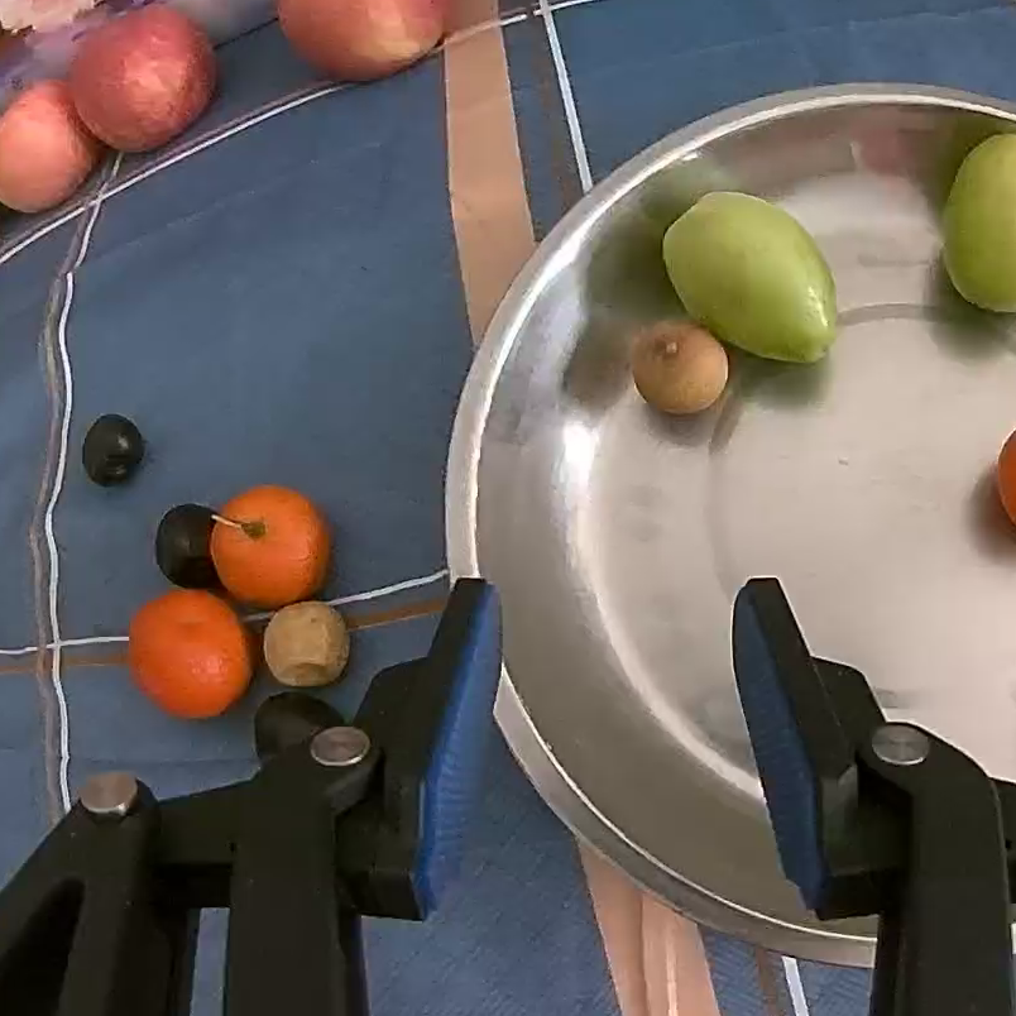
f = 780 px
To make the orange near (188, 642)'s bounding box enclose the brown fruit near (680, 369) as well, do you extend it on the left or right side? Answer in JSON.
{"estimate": "right"}

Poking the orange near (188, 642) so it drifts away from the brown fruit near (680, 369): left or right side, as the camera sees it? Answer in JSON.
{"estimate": "right"}

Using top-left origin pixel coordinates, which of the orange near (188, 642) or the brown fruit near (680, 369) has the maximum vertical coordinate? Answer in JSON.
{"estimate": "the orange"}

